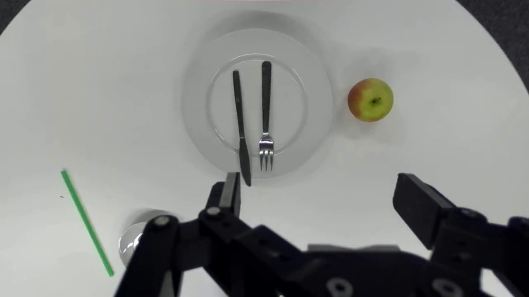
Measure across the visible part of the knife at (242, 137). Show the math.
Actual span ≈ 20.0 cm
Edges: (235, 70), (247, 184)
Apparent span = √((247 - 235)² + (184 - 70)²) = 115 px
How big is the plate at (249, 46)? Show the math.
Actual span ≈ 25.6 cm
Edges: (257, 28), (257, 178)
Apparent span = 178 - 28 = 150 px
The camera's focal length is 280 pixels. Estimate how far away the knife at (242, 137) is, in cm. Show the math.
Depth = focal length × actual span / apparent span = 280 × 20.0 / 115 = 48.7 cm
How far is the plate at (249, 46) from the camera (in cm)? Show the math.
Depth = focal length × actual span / apparent span = 280 × 25.6 / 150 = 47.8 cm
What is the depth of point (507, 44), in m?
1.148
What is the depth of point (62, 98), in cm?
51.8
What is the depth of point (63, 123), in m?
0.531
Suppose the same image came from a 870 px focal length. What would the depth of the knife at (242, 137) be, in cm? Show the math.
Depth = focal length × actual span / apparent span = 870 × 20.0 / 115 = 151.3 cm
